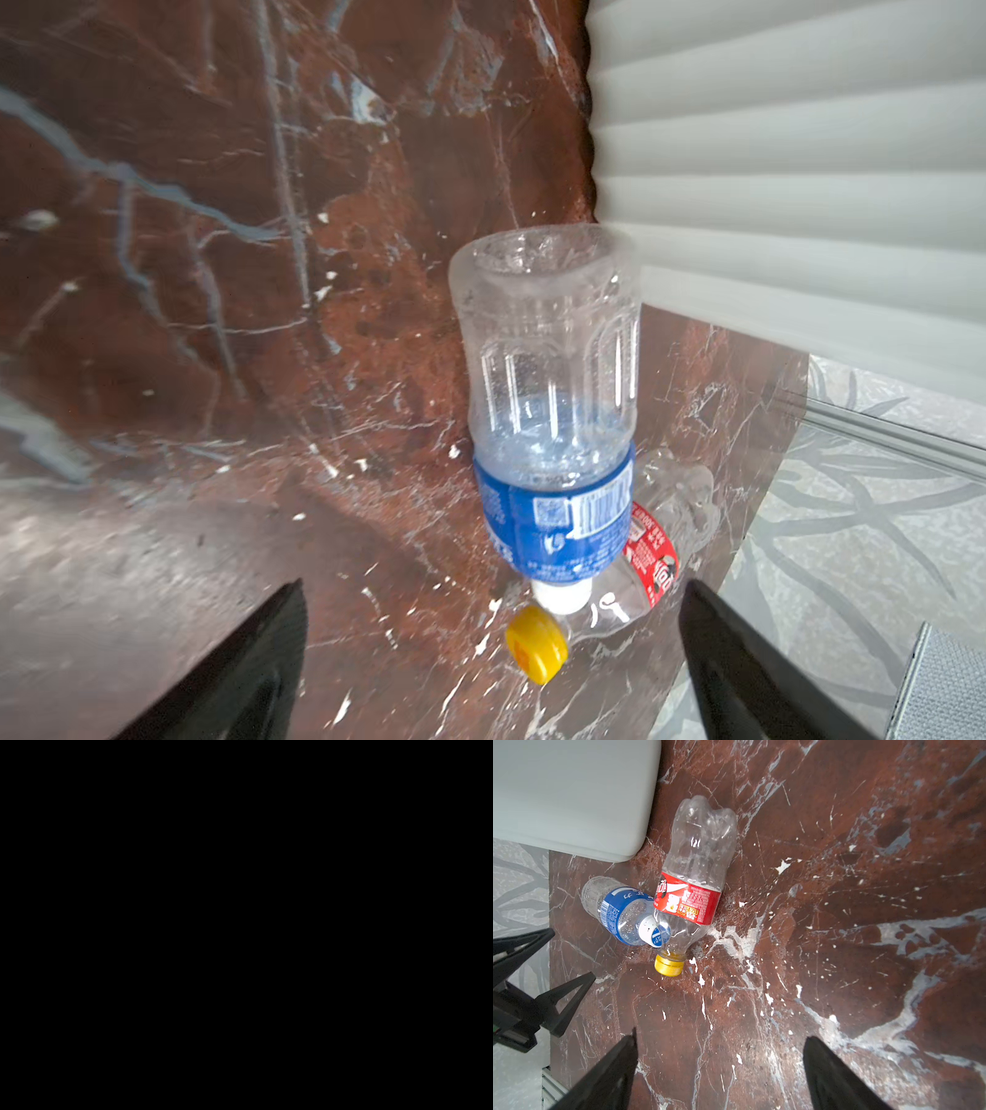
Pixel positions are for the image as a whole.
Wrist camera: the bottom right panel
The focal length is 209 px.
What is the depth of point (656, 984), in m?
0.291
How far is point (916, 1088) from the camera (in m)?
0.127
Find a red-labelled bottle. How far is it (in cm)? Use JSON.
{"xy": [694, 868], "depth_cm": 18.1}
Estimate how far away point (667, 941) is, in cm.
20.8
